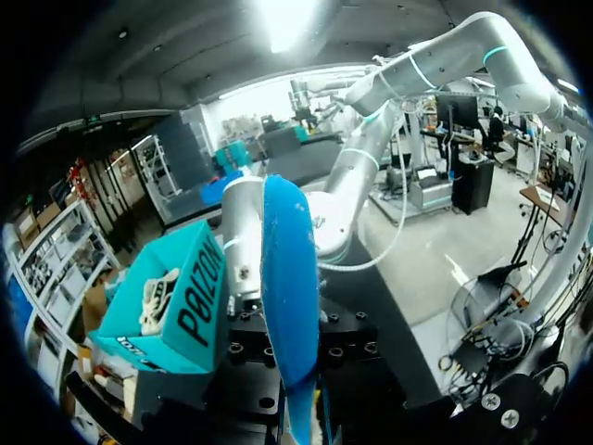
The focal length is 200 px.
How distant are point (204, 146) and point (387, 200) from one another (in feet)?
6.35

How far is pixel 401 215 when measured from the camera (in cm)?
170.3

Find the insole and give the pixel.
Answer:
(289, 297)

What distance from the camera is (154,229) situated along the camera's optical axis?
2.63 meters

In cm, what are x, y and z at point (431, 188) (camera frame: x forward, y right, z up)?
(152.6, 121.8, 36.4)

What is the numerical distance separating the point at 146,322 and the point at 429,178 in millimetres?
2138

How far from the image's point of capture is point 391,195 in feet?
6.75

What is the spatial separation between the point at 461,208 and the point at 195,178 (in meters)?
2.68

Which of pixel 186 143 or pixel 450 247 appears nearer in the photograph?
pixel 450 247

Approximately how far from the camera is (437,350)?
64.5 centimetres

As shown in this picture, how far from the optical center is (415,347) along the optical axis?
256mm

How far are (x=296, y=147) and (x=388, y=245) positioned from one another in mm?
1387

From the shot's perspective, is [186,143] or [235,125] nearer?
[186,143]

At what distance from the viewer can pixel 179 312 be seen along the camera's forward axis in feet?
0.94

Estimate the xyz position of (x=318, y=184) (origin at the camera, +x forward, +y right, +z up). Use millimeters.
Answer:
(1158, 100, 261)

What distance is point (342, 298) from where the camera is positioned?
0.40 m

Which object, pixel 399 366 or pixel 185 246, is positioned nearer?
pixel 399 366

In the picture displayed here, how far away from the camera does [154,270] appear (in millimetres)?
520
